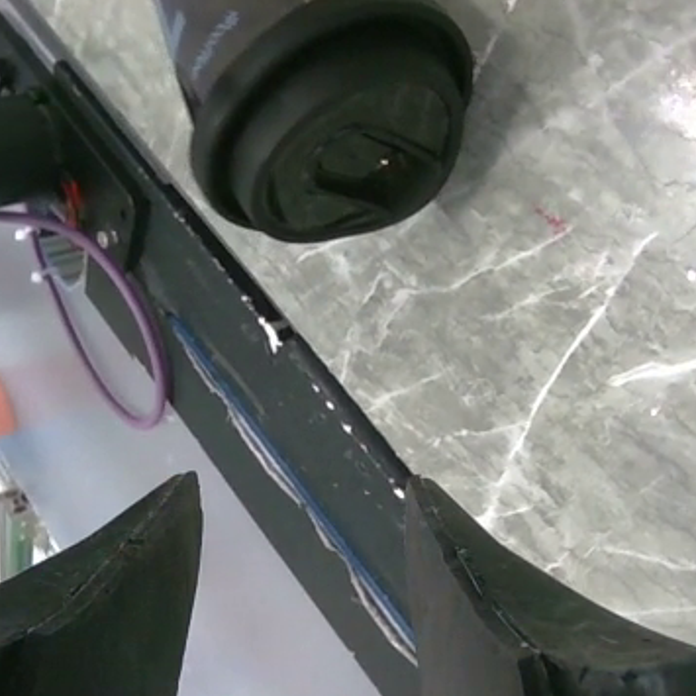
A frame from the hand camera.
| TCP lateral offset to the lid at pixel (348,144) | Right 1.1 cm |
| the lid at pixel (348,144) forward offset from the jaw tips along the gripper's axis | 11.5 cm |
